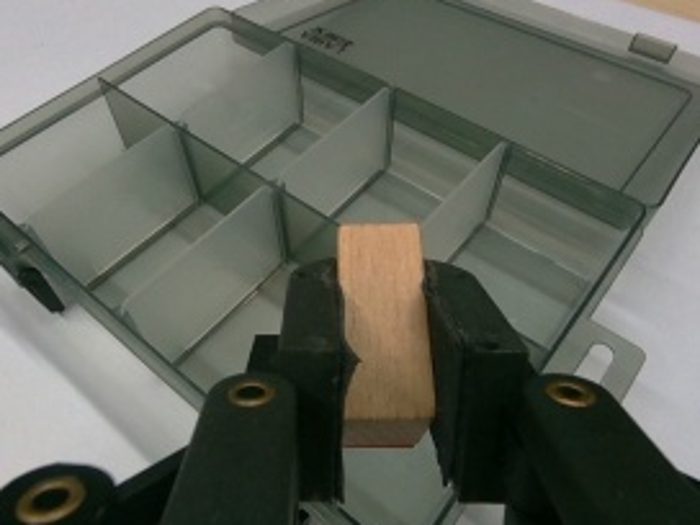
Which one is closer up, the surface at (x=199, y=258) or the small wooden block @ (x=382, y=333)?
small wooden block @ (x=382, y=333)
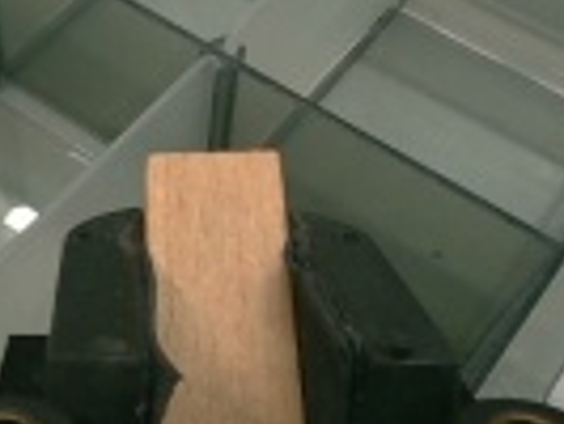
Which one is closer up, the surface at (x=120, y=142) or the surface at (x=337, y=404)?
surface at (x=337, y=404)
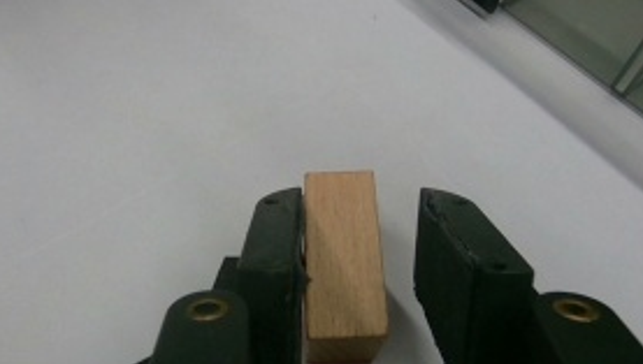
Which one is closer up, the wooden block @ (x=344, y=265) or the surface at (x=428, y=82)?
wooden block @ (x=344, y=265)
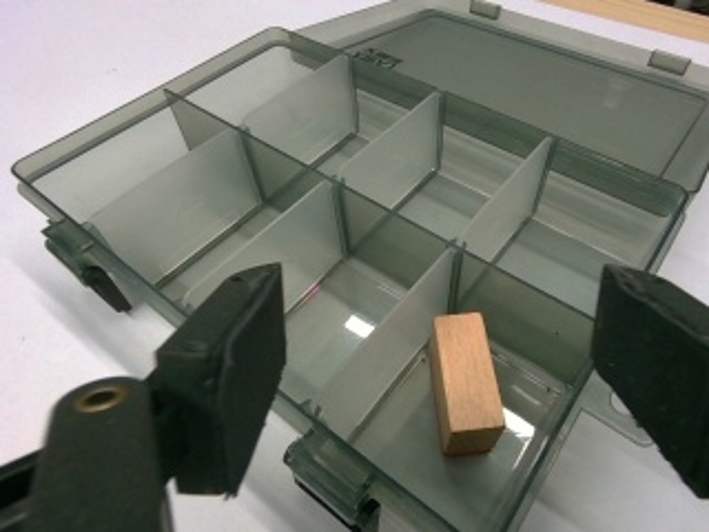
Which one is closer up, the surface at (x=293, y=278) or the small wooden block @ (x=464, y=384)?
small wooden block @ (x=464, y=384)
